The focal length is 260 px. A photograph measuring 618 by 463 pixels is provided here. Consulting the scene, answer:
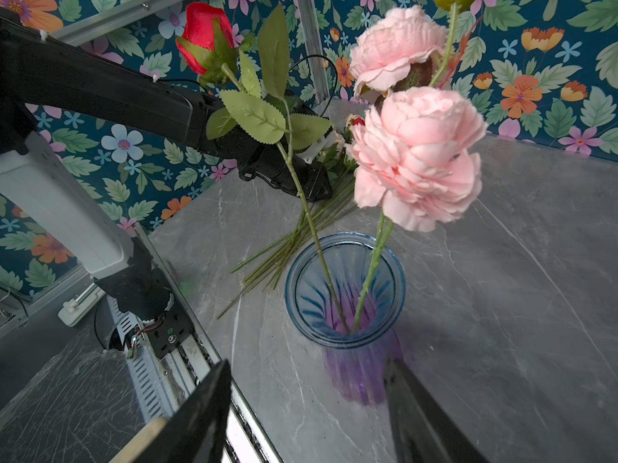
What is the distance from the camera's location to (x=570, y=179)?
48.1 cm

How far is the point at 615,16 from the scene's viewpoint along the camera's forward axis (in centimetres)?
39.7

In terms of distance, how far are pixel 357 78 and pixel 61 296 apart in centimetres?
79.4

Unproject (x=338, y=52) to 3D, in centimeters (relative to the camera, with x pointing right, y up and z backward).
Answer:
(9.3, 53.1, -81.3)

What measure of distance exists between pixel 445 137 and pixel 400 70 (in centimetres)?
7.4

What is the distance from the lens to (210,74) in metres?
0.252

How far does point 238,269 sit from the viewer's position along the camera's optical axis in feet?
1.788

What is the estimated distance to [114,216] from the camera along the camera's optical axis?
69.4 cm

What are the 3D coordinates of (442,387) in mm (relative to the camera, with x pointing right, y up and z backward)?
(171, -187, -345)

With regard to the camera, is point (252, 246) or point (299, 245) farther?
point (252, 246)

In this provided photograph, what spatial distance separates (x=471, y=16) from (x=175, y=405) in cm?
85.9

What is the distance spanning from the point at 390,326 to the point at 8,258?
0.830m

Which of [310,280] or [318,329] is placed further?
[310,280]

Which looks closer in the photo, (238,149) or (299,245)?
(238,149)

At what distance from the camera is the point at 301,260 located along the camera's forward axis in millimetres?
244

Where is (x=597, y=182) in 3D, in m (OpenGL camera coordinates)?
(0.512, 0.082, -0.465)

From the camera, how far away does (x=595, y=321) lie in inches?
13.63

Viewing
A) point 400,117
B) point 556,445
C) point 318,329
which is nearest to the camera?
point 400,117

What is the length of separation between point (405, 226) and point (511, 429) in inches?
12.69

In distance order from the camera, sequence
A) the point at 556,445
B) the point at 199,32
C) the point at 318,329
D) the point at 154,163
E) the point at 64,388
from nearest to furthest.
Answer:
1. the point at 318,329
2. the point at 199,32
3. the point at 556,445
4. the point at 64,388
5. the point at 154,163

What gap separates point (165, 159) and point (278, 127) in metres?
0.635

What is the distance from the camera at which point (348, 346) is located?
0.191m

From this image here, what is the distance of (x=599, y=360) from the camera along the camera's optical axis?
0.323 metres
